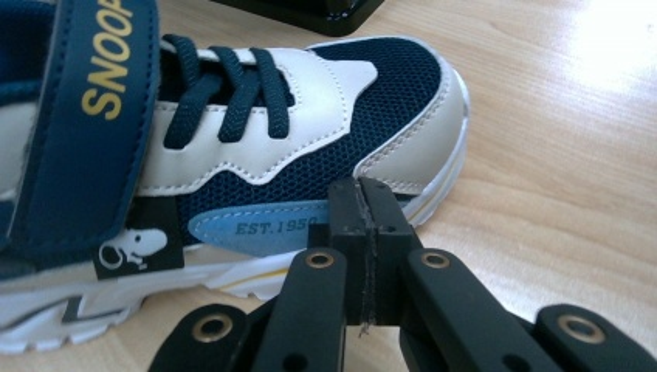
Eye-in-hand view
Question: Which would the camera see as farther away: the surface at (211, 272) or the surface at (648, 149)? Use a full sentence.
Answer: Looking at the surface at (211, 272) and the surface at (648, 149), the one further back is the surface at (648, 149).

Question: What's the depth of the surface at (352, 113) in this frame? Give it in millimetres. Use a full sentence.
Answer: The distance from the camera to the surface at (352, 113) is 121mm.

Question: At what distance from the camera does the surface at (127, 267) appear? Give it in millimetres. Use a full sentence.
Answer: The z-distance from the camera to the surface at (127, 267) is 109mm.

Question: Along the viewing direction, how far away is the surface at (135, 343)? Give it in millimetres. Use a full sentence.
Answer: From the viewpoint of this photo, the surface at (135, 343) is 134mm away.

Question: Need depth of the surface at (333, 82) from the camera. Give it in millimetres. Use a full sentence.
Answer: By my estimate, the surface at (333, 82) is 122mm from the camera.

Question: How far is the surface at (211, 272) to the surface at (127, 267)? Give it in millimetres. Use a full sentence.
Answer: Measured in 3D, the distance from the surface at (211, 272) to the surface at (127, 267) is 27mm.

